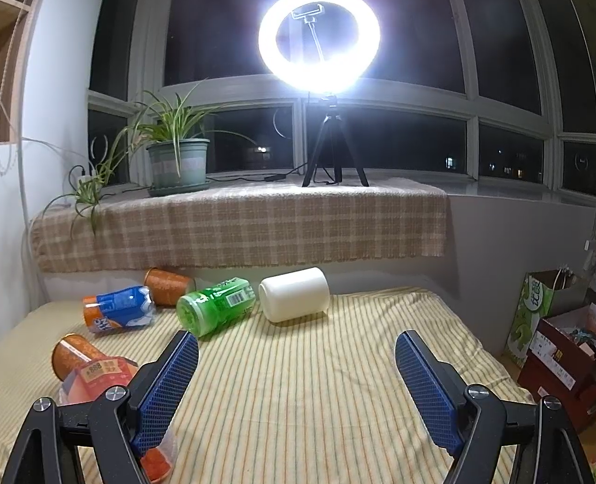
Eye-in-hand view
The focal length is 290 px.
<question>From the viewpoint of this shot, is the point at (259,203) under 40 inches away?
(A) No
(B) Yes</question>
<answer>B</answer>
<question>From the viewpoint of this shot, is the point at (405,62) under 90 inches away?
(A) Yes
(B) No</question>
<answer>A</answer>
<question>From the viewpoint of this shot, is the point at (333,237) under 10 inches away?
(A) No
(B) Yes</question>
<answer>A</answer>
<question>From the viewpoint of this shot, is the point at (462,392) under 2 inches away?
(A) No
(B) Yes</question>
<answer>A</answer>
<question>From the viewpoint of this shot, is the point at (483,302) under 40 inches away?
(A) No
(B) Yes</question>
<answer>B</answer>
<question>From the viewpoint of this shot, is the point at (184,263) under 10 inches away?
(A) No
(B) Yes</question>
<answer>A</answer>
